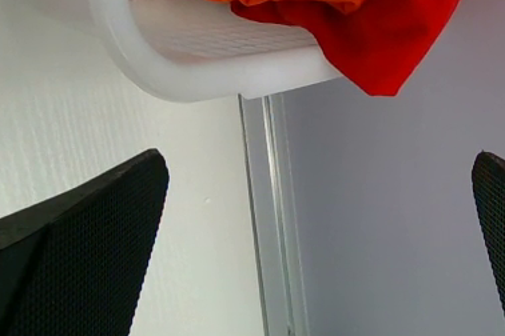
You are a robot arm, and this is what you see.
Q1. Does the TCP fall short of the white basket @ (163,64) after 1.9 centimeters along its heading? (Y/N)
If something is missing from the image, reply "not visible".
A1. Y

